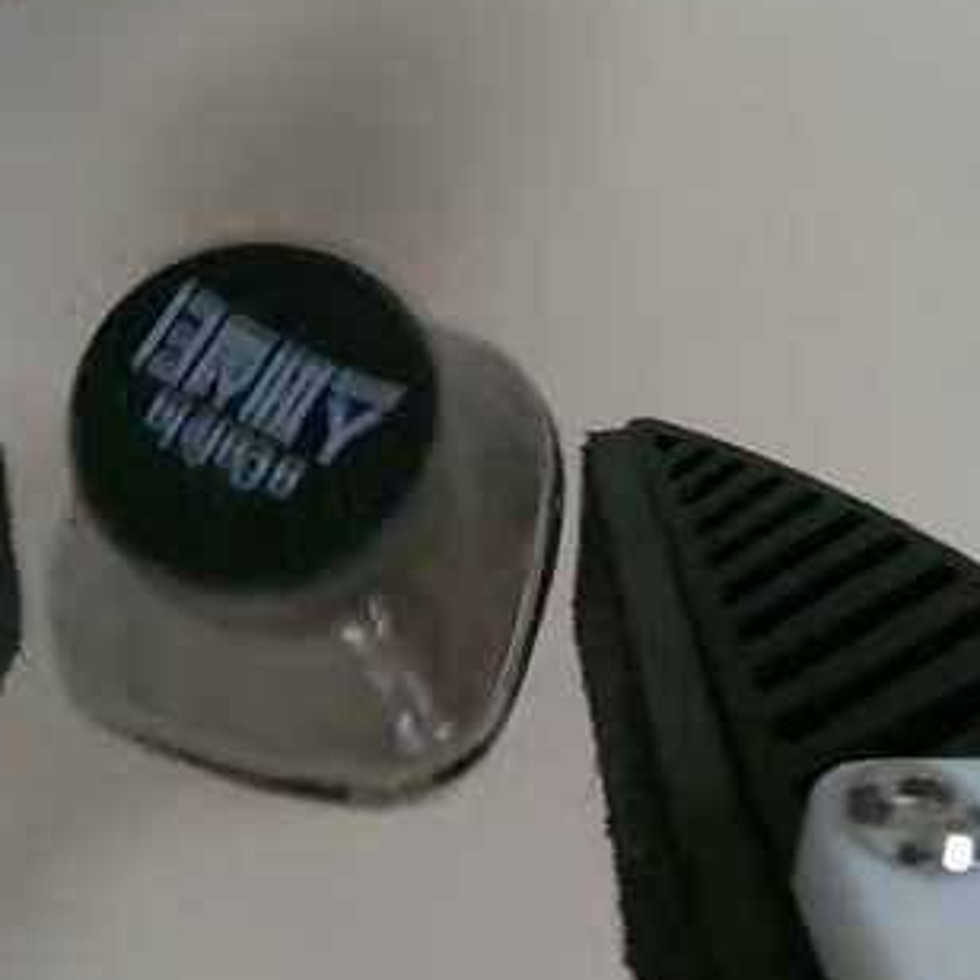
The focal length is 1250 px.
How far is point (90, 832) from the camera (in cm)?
26.3
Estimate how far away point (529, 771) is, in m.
0.265
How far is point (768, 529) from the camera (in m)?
0.103
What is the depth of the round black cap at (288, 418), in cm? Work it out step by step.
Actual span: about 3.6 cm
Endpoints: (71, 418), (434, 418)
Apparent span = 434 - 71 = 363 px
Depth = focal length * actual span / apparent span = 1250 * 3.6 / 363 = 12.4 cm
